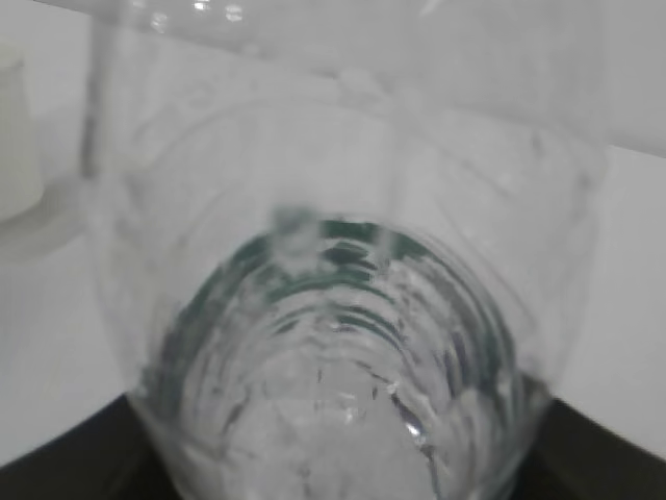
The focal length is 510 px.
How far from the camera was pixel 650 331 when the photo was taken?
0.296 m

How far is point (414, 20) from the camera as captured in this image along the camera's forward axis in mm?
442

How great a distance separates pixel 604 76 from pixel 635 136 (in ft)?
0.200

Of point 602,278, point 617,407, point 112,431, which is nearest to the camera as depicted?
point 112,431

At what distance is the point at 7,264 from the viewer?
1.083 ft

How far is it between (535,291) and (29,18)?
0.678 metres

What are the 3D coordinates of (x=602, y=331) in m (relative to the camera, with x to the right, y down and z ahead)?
(0.153, 0.058, 0.296)

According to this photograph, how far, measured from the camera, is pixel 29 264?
33.0 cm

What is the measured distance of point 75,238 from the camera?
1.144 ft

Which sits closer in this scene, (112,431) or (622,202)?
(112,431)

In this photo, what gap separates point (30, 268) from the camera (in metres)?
0.328

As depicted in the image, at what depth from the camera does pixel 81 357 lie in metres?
0.280

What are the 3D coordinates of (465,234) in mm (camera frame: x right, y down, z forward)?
(92, 2, 361)

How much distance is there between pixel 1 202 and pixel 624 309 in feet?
1.312

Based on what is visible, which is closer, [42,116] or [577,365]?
[577,365]

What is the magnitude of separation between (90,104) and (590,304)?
44.4 cm

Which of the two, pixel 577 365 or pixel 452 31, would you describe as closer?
pixel 577 365

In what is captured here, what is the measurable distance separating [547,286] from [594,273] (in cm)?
3.4

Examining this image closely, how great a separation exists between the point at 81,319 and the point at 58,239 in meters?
0.078

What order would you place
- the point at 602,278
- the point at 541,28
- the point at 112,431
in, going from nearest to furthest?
the point at 112,431 → the point at 602,278 → the point at 541,28

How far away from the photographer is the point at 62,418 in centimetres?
25.4

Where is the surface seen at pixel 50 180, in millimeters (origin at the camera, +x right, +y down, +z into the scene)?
(-219, -39, 395)

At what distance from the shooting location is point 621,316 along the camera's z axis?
12.00 inches
